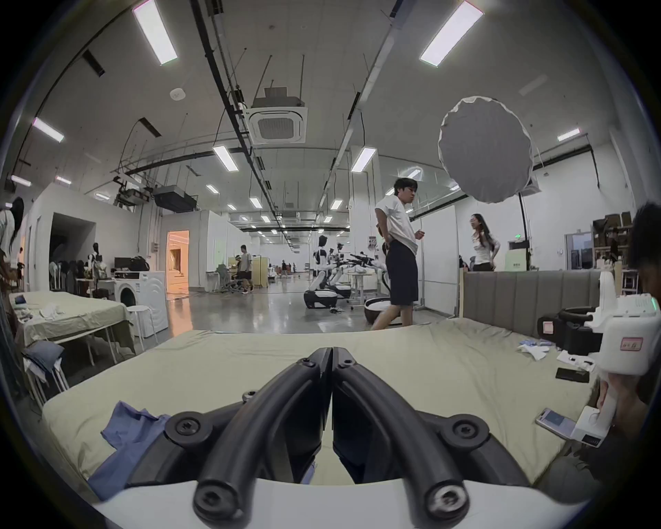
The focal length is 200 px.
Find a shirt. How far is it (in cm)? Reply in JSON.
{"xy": [400, 228], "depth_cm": 168.4}
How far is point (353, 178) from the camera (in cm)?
660.7
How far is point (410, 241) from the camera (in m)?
1.698
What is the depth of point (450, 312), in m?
2.770
